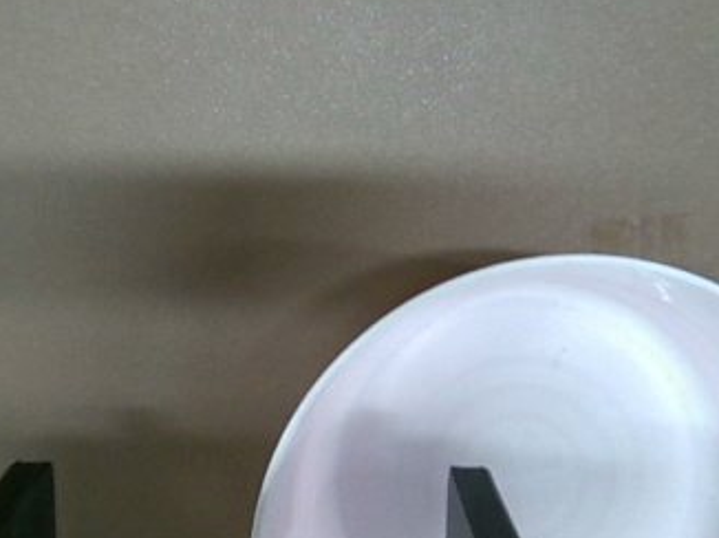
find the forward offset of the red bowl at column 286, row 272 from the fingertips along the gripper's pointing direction Not visible.
